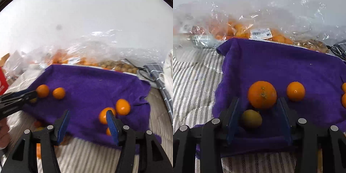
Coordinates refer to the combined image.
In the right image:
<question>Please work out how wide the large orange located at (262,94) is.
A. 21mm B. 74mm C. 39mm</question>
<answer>C. 39mm</answer>
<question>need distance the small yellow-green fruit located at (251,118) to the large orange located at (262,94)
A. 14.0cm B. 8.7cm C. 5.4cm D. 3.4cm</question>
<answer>D. 3.4cm</answer>
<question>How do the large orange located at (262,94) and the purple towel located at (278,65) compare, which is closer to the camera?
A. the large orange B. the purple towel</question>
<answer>A. the large orange</answer>
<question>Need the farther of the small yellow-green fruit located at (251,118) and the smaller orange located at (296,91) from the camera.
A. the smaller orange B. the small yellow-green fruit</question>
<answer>A. the smaller orange</answer>
